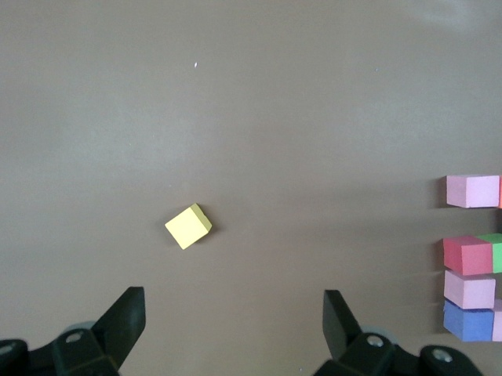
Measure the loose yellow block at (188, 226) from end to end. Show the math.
Physical size ~ 7.3 cm
Edge pixels: (174, 237), (205, 215)
Apparent size = sqrt((205 - 174)**2 + (237 - 215)**2) = 38 px
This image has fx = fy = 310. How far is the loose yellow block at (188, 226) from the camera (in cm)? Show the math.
Distance from the camera = focal length * physical size / apparent size = 310 * 7.3 / 38 = 59.6 cm
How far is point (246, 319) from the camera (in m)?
0.65
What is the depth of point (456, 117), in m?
0.62
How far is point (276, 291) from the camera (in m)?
0.65
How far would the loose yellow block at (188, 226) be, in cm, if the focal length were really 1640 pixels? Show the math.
Distance from the camera = focal length * physical size / apparent size = 1640 * 7.3 / 38 = 315.1 cm
